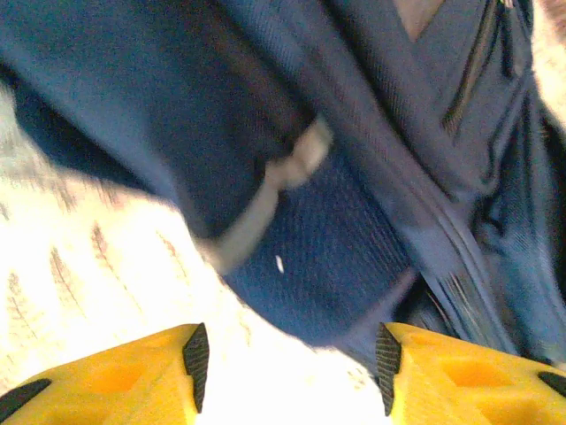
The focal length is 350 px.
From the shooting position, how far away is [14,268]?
5.84 inches

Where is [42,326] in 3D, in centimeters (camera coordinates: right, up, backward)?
(-11.1, -5.1, -15.4)

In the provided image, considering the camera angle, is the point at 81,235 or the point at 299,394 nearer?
the point at 81,235

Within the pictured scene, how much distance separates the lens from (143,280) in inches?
7.12

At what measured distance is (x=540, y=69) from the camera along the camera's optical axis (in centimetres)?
52.4

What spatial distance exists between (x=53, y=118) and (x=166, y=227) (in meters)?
0.073

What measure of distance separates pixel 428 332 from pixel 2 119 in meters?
0.181

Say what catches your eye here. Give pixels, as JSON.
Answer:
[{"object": "pale strap", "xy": [264, 190]}]

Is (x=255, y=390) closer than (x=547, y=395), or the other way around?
(x=547, y=395)

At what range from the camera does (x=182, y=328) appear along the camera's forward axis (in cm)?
8.6

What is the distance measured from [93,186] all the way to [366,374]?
249 millimetres

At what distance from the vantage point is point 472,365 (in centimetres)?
7.0

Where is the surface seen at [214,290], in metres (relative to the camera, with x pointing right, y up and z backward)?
(-0.043, -0.046, -0.205)

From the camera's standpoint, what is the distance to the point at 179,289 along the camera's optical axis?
0.192m

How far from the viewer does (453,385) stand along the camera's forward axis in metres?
0.060

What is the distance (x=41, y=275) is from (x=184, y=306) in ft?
0.233

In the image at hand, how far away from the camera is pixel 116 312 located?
17.3cm

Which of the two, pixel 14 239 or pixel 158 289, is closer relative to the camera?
pixel 14 239
